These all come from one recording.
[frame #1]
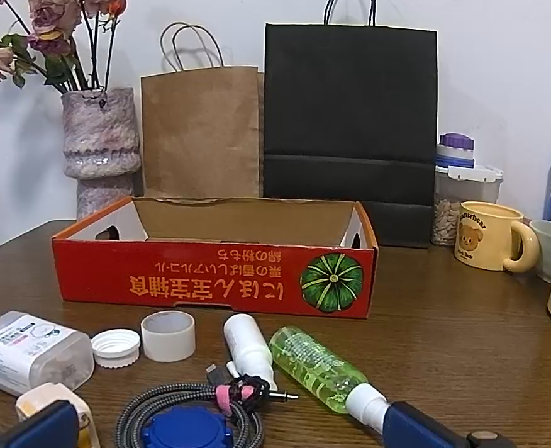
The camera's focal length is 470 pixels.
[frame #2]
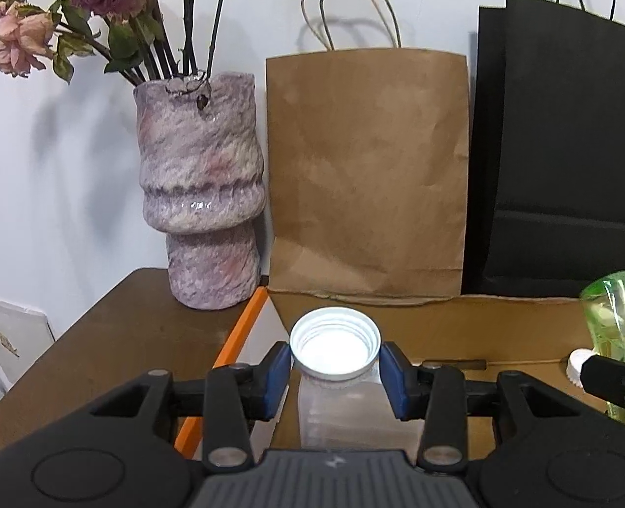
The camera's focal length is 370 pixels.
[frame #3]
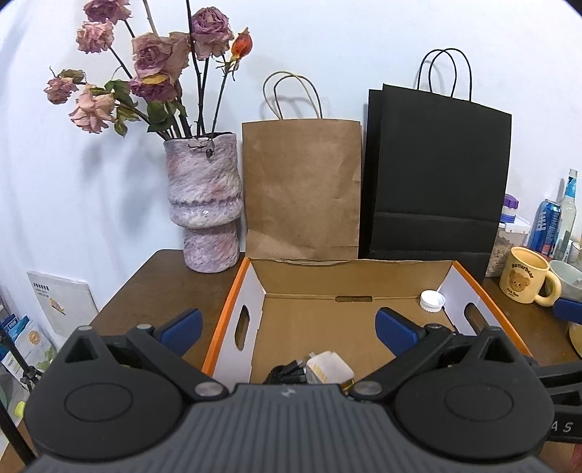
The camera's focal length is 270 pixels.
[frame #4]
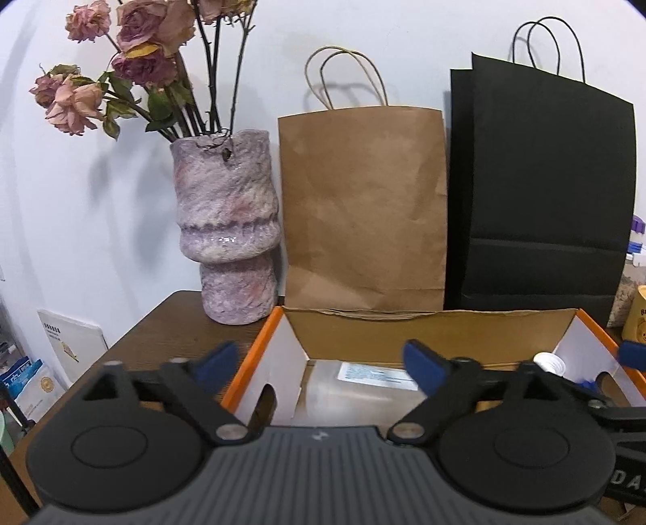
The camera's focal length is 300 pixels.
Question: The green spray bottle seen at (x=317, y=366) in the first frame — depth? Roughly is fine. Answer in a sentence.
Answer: It's about 31 centimetres away.

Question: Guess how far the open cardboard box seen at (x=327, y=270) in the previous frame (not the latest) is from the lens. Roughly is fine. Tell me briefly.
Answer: Approximately 40 centimetres.

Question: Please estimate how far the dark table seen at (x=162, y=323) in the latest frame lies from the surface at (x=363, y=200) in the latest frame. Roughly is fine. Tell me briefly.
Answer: Around 32 centimetres.

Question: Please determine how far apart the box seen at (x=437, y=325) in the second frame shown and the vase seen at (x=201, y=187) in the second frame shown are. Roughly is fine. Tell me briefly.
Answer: Roughly 24 centimetres in a straight line.

